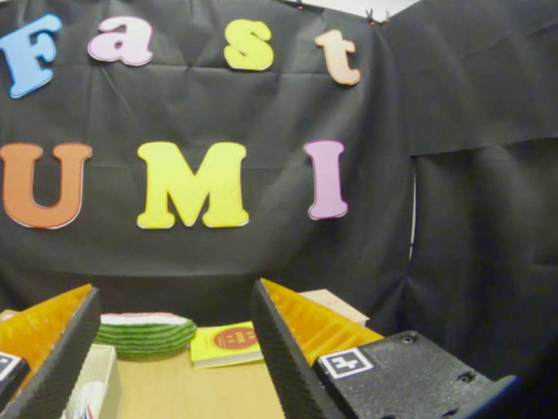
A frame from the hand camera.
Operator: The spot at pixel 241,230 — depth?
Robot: approx. 97.6 cm
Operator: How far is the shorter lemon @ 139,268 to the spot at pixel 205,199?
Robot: No shorter lemon in view, so I can't say.
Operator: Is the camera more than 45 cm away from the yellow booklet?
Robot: yes
